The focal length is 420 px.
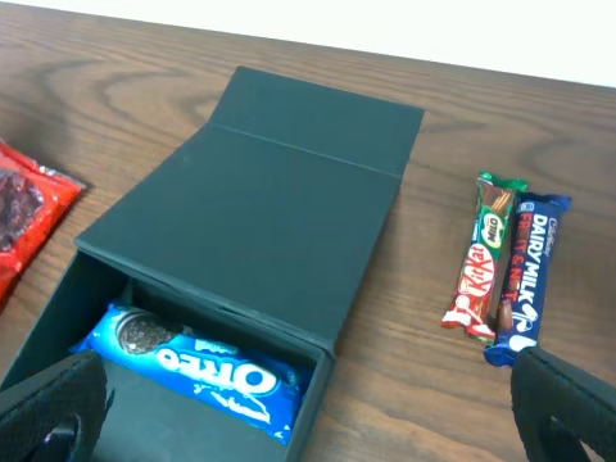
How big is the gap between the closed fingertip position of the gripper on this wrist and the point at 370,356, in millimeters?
244

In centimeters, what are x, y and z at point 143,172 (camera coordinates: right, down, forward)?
(-16.3, -5.8, 40.9)

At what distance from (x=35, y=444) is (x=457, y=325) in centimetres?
29.2

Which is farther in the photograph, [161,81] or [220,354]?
[161,81]

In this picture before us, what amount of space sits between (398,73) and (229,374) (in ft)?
1.053

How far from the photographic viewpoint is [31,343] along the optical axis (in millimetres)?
284

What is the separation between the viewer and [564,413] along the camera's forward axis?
3.06 inches

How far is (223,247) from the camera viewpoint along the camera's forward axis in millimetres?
307

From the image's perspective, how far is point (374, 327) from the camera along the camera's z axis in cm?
33.2

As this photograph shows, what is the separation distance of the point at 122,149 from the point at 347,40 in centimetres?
25.8

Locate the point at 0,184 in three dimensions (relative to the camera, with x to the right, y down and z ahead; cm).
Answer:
(-29.2, -4.5, 38.9)

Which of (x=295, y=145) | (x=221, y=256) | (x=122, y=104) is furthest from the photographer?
(x=122, y=104)

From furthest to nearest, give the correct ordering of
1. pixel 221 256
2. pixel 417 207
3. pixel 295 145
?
1. pixel 295 145
2. pixel 417 207
3. pixel 221 256

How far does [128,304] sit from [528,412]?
308mm

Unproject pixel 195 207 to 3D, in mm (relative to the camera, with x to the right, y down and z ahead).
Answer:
(-90, -19, 335)

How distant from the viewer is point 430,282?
0.340 metres

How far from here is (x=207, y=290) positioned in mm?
278

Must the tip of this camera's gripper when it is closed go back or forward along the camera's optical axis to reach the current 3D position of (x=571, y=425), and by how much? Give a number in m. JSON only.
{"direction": "back", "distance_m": 0.019}

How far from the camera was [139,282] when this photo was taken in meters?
0.367

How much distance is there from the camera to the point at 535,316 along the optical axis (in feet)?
0.991

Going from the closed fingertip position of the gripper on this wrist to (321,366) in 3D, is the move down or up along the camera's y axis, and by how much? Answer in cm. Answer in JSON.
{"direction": "down", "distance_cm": 4.8}

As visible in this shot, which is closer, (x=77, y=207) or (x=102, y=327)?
(x=102, y=327)

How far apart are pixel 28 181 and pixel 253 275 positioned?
25.9cm

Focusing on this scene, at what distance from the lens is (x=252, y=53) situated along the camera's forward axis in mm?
447

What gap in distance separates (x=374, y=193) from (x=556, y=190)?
154 millimetres

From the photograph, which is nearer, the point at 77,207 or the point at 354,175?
the point at 354,175

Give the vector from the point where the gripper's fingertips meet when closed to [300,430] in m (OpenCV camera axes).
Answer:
(-0.003, 0.093, 0.170)
